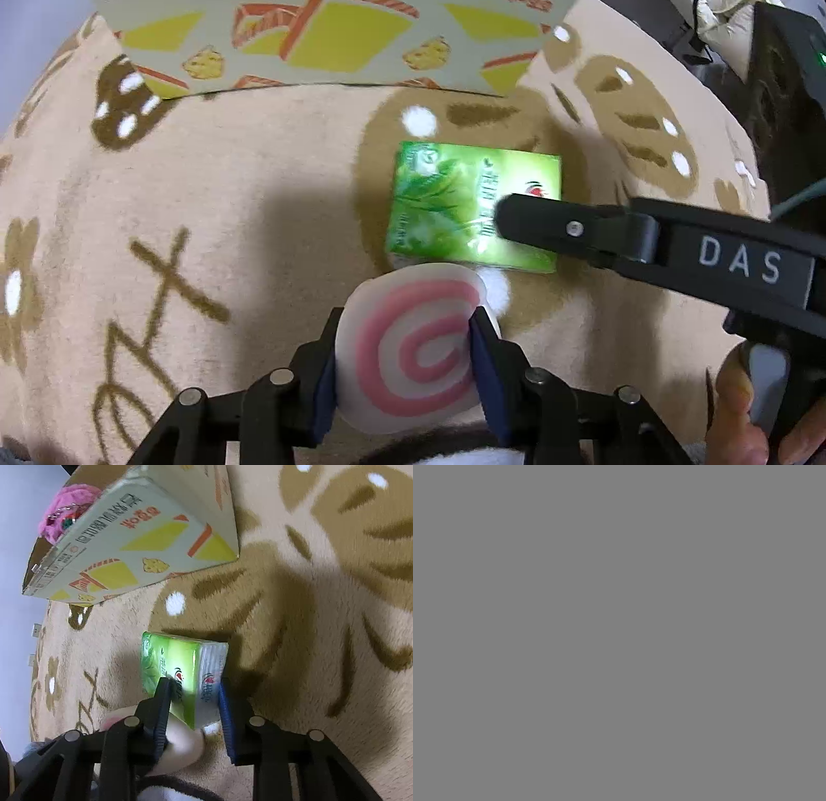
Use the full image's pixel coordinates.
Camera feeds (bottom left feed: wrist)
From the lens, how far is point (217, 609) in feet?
0.507

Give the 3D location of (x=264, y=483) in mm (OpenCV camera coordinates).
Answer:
(58, -141, 146)

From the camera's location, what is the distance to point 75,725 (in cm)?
24.3

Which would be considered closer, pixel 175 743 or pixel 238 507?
pixel 175 743

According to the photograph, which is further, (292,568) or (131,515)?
(292,568)

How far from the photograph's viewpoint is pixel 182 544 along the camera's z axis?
0.124m

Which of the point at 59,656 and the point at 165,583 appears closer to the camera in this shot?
the point at 165,583

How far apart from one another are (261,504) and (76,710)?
13.98 inches

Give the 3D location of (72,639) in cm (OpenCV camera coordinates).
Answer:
(-22.2, 1.2, 27.8)

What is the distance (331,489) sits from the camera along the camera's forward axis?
11.1 cm

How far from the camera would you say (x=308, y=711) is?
10.9cm

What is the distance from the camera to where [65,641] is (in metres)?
0.292

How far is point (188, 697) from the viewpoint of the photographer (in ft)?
0.361

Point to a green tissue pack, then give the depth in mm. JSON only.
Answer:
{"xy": [176, 667], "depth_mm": 117}

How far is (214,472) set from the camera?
12.5cm

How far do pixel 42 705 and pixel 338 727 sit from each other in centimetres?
55.7

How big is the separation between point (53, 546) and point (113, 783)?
0.465 ft

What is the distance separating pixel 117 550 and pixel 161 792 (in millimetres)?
229
